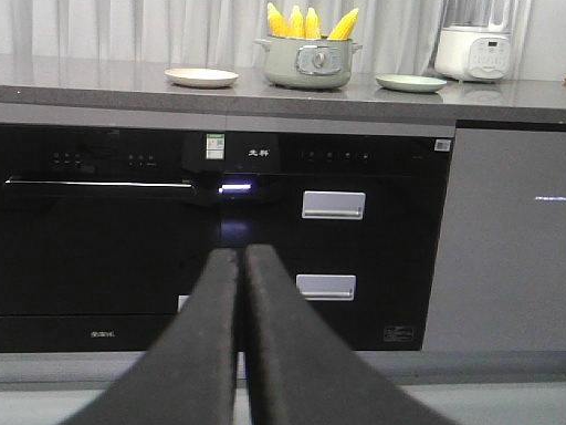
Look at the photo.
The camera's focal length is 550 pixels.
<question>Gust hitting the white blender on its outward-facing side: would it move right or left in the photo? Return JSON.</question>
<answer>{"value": "left"}</answer>
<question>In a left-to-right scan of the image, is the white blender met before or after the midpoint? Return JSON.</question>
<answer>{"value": "after"}</answer>
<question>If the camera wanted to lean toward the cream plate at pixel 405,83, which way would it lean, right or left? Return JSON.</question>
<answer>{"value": "right"}</answer>
